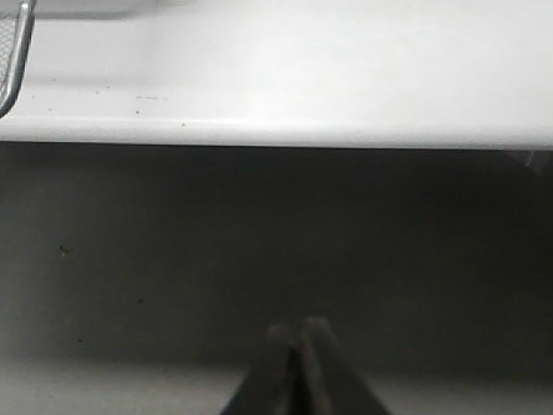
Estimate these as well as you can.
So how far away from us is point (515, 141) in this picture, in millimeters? 372 millimeters
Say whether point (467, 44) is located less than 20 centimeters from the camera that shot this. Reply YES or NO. NO
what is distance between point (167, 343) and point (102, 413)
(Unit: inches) 5.4 inches
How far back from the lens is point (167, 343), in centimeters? 98.2 centimeters
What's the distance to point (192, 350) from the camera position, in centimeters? 97.4 centimeters
